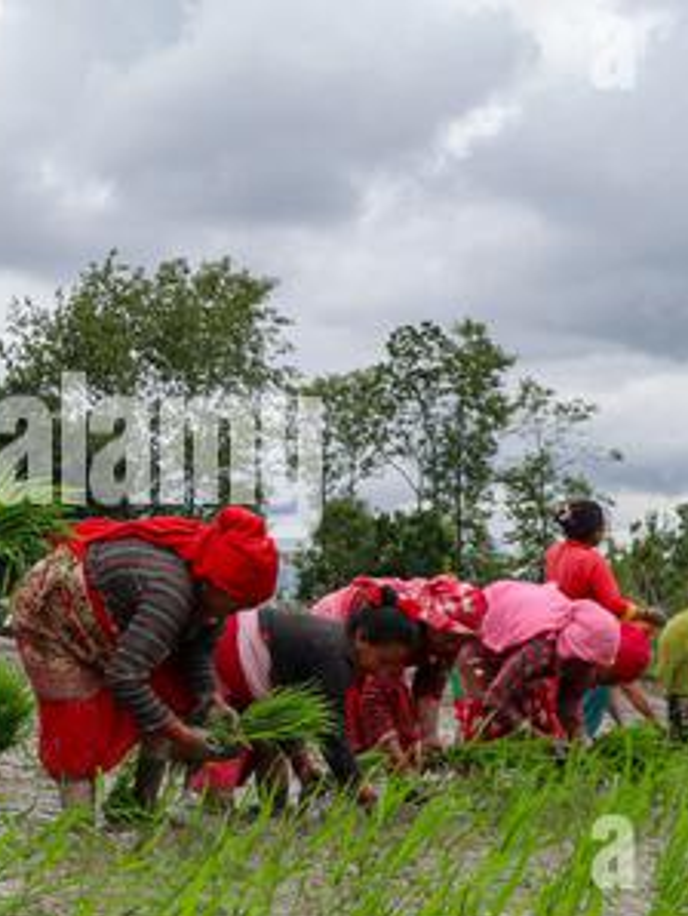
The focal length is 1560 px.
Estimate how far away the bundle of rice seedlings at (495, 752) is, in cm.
491.8
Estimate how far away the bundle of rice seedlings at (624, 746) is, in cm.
528.5
